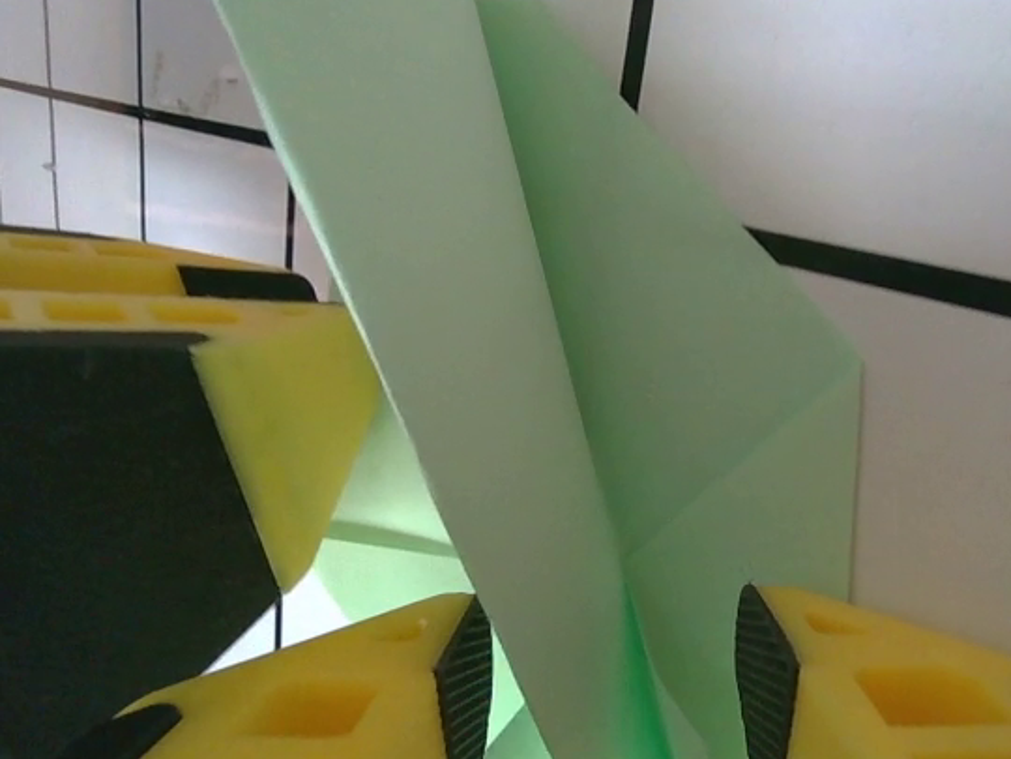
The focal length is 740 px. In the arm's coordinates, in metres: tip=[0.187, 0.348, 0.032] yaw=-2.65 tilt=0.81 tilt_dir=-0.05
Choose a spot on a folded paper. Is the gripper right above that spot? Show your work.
Folded paper: pixel (562, 272)
Going straight down, the gripper lands at: (710, 578)
Error right in the picture ≈ -0.026 m
Error up in the picture ≈ 0.046 m
Picture right, in the arm's axes = (cos(yaw), sin(yaw)) = (cos(-2.65), sin(-2.65)) = (-0.882, -0.472)
Picture up, in the arm's axes = (-sin(yaw), cos(yaw)) = (0.472, -0.882)
Move = error right × picture right + error up × picture up = -0.026 × (-0.882, -0.472) + 0.046 × (0.472, -0.882) = (0.045, -0.028) m
Goal = tip + move = (0.187, 0.348) + (0.045, -0.028) = (0.232, 0.320) m
Distance to move = √(0.045² + (-0.028)²) = 0.053 m
Lined up (within 0.02 m)? 0.053 ≥ 0.02, so no
